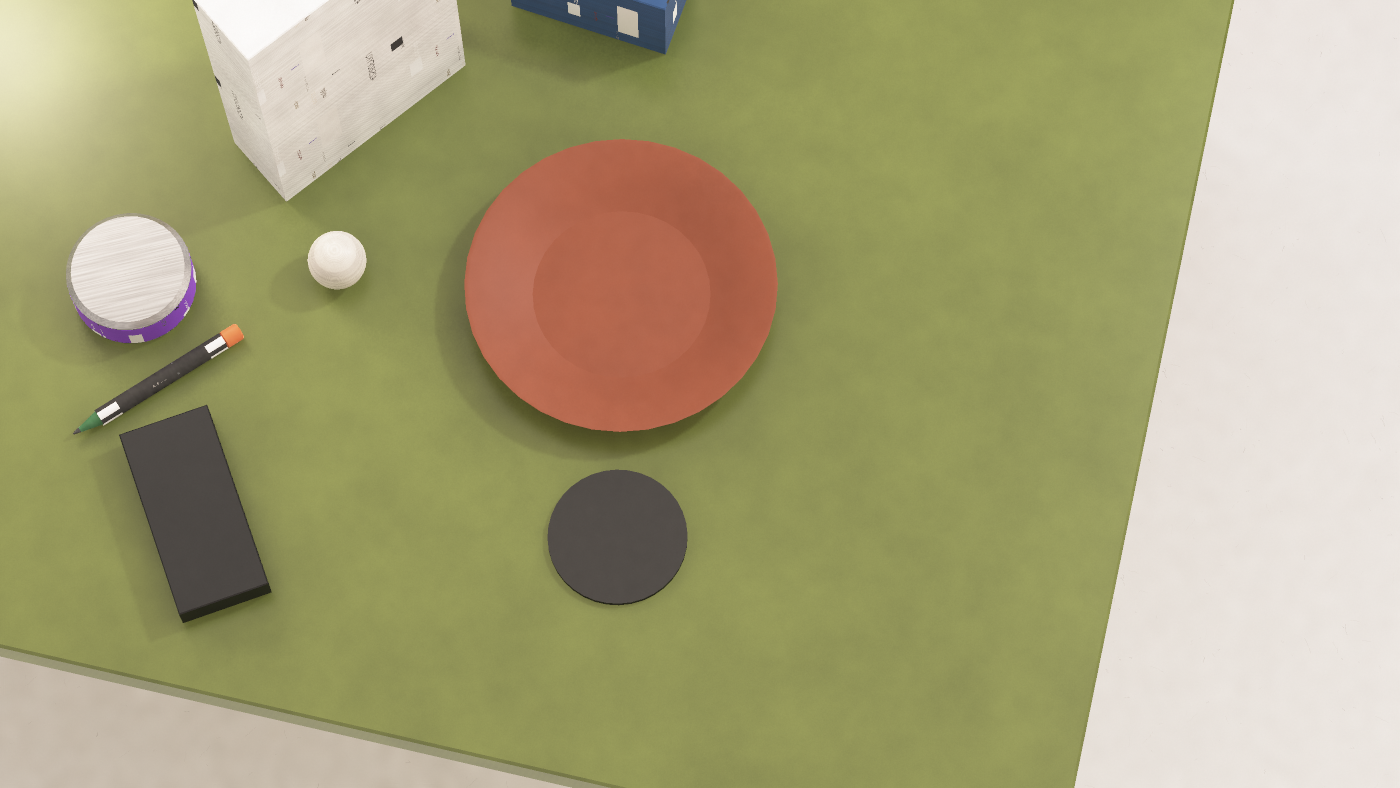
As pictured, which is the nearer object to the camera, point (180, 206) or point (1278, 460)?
point (180, 206)

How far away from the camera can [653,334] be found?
2489 millimetres

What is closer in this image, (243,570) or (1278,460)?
(243,570)

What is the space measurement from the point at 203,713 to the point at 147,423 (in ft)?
2.713

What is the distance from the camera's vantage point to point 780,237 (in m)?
2.517

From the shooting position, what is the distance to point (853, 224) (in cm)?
252.0

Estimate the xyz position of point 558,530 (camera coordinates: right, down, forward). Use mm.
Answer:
(-95, 91, 2443)

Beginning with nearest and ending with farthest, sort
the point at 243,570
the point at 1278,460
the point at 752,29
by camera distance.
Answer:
the point at 243,570, the point at 752,29, the point at 1278,460

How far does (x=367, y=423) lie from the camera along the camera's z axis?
2.472 m

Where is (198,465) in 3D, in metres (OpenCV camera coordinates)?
(-0.335, 0.048, 2.439)

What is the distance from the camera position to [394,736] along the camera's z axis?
240.1 centimetres

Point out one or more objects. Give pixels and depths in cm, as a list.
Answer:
- marker (163, 378): 246.9 cm
- ball (337, 260): 247.0 cm

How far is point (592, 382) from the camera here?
2.474 metres

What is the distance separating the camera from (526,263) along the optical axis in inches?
98.53

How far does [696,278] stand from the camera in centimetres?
250.3

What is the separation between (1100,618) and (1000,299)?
0.235 meters

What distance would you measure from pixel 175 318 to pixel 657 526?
0.358 m

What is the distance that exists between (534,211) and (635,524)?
0.233 meters
